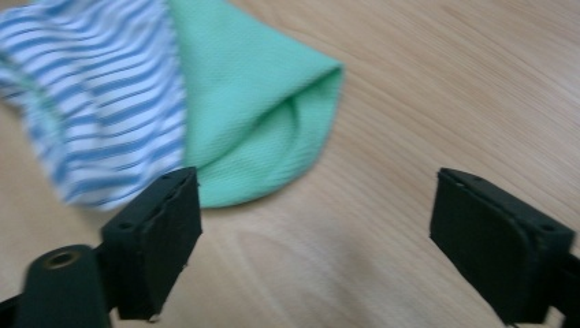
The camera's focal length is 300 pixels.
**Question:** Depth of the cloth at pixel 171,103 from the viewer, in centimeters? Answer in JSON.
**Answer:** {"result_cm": 14.6}

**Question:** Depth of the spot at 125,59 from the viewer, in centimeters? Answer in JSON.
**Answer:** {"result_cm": 15.4}

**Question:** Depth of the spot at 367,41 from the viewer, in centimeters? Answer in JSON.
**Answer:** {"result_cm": 19.5}

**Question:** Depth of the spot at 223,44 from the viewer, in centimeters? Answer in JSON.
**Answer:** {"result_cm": 16.3}

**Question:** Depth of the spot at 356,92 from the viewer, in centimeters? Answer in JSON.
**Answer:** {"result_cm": 17.6}

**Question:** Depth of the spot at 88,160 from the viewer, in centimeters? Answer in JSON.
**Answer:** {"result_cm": 12.7}

